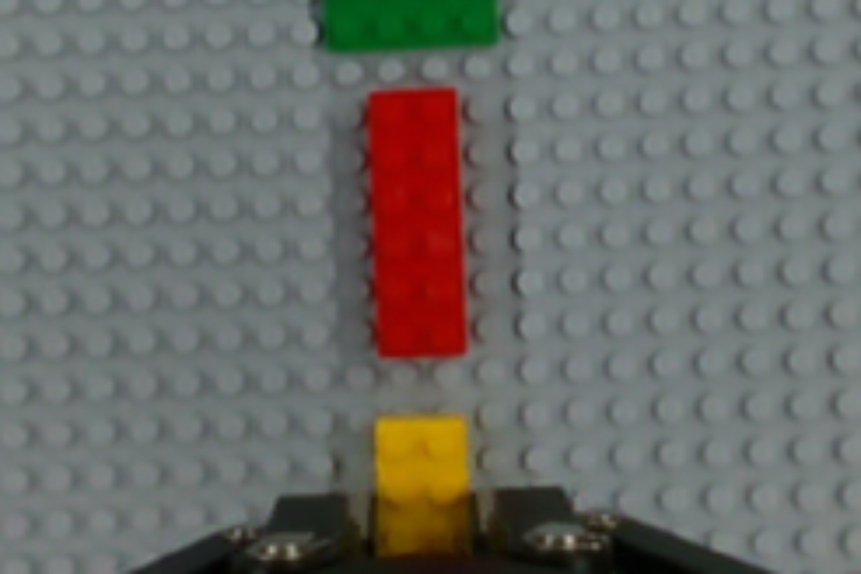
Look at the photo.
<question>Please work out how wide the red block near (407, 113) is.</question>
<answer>1.5 cm.</answer>
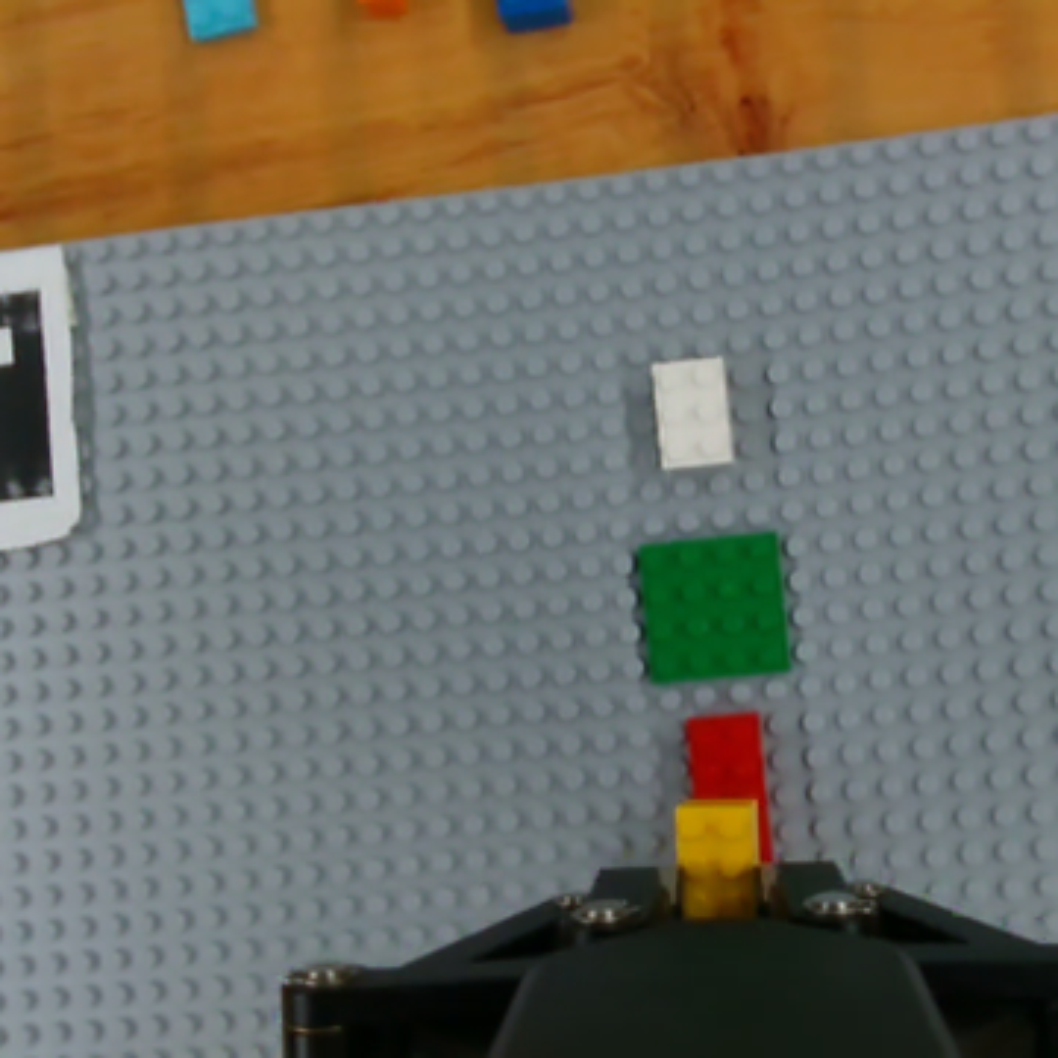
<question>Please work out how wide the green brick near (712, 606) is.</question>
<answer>3.1 cm.</answer>
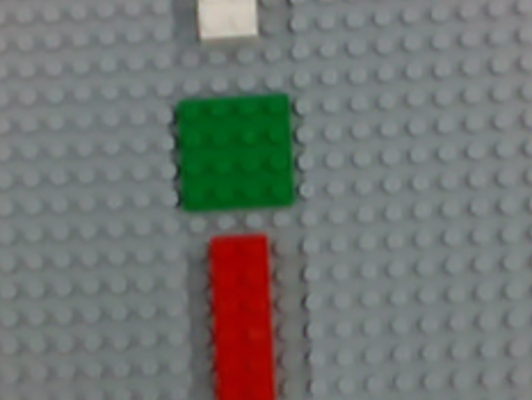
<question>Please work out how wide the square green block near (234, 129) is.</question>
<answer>3.2 cm.</answer>
